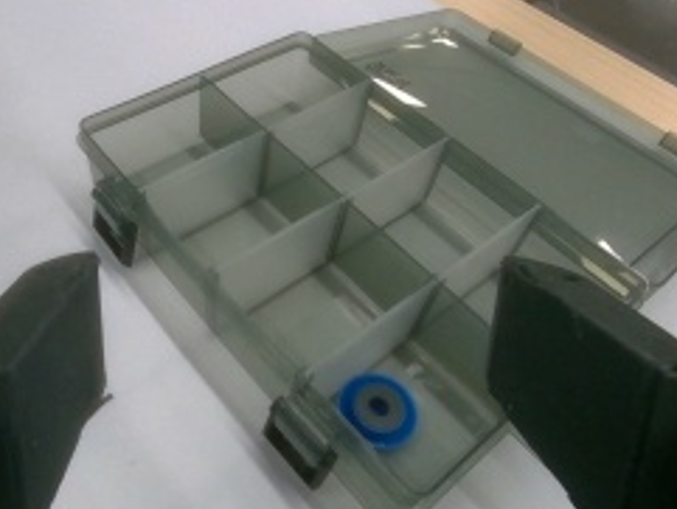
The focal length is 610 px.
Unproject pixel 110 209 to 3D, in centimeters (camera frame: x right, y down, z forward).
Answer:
(-9.1, -1.8, 23.4)

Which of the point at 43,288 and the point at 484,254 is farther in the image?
the point at 484,254

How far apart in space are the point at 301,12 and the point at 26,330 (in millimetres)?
374

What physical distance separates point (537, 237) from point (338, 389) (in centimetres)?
10.9

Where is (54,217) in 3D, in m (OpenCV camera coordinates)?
(-0.129, -0.017, 0.261)

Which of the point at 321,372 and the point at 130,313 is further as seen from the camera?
the point at 130,313

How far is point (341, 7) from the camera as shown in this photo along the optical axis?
41.3 cm

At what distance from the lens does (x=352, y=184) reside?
30.7cm

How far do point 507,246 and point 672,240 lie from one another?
0.097m

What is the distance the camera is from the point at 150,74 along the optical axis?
33.7 centimetres

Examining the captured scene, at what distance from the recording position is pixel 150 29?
36.3 cm

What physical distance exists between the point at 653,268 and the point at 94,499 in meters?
0.252

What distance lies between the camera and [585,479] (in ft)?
0.269

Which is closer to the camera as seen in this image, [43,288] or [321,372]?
[43,288]

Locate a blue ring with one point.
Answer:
(377, 411)

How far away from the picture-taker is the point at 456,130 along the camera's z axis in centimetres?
34.2

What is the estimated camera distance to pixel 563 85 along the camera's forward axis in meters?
0.380

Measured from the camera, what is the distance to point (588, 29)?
1788mm
